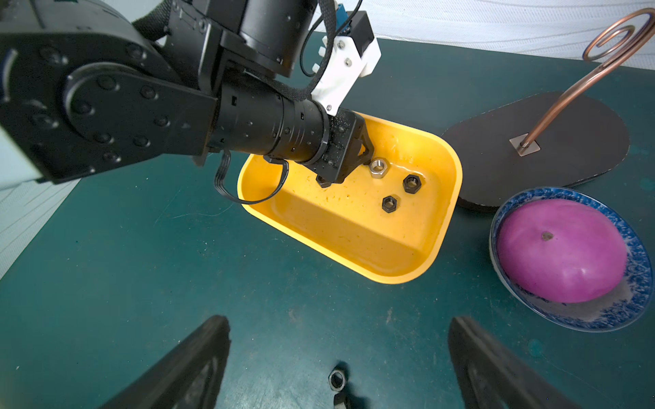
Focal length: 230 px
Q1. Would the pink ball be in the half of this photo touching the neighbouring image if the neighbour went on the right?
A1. Yes.

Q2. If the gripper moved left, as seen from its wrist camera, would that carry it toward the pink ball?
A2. No.

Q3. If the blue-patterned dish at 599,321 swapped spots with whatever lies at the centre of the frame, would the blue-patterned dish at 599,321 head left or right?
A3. Left.

